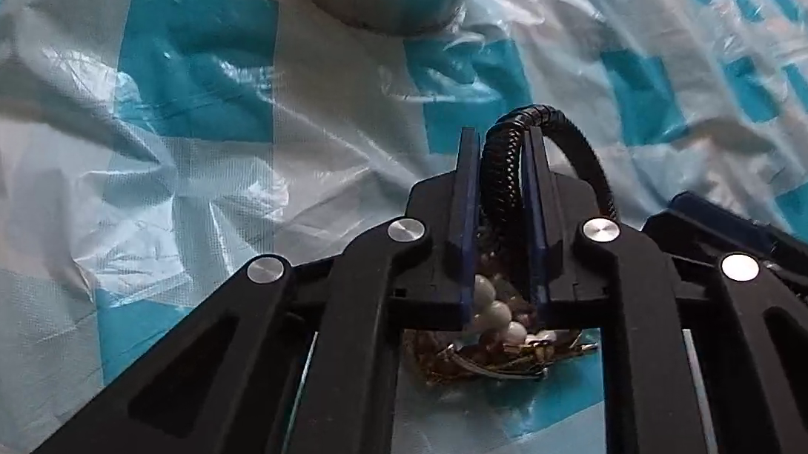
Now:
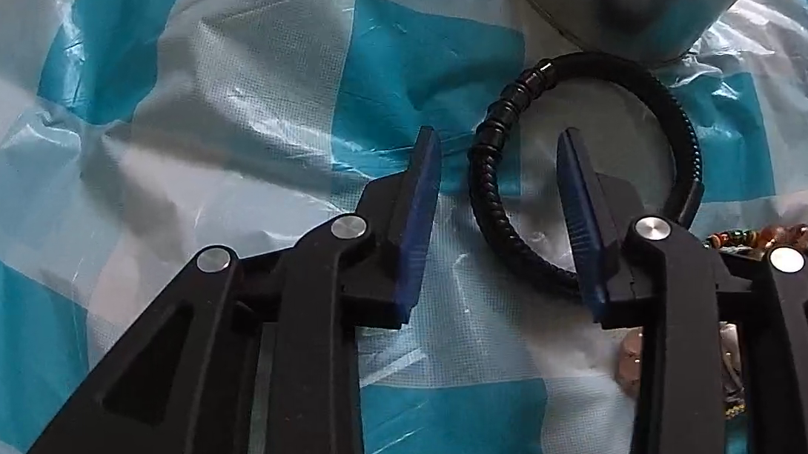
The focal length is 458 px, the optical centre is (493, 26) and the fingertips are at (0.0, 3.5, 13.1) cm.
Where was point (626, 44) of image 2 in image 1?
[376, 13]
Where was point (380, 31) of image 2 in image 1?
[157, 2]
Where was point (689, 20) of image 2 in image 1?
out of view
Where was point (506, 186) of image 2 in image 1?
[262, 134]
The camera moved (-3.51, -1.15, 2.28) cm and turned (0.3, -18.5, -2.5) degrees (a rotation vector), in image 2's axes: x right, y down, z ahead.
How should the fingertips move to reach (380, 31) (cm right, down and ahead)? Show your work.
In image 1: (157, 2)
Lens distortion: too large to triangulate
Depth by eye ≈ 12.9 cm
Right of the camera = (x − centre x) × depth ÷ focal length = (380 − 493) × 12.9 ÷ 458 = -3.2 cm
Down from the camera = (y − centre y) × depth ÷ focal length = (31 − 26) × 12.9 ÷ 458 = 0.1 cm
Offset = (right, down, depth) − fingertips = (-3.2, 0.1, 12.9) − (0.0, 3.5, 13.1) = (-3.2, -3.4, -0.2) cm
Would closing now pinch that exact spot? no
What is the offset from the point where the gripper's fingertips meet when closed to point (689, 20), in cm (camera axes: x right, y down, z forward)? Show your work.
In image 1: out of view, so can't triangulate
Depth by eye ≈ 15.2 cm
Right of the camera ≈ 6.9 cm
Down from the camera ≈ -0.2 cm
Offset = (right, down, depth) − fingertips = (6.9, -0.2, 15.2) − (0.0, 3.5, 13.1) = (6.9, -3.7, 2.1) cm
Would closing now pinch that exact spot? no
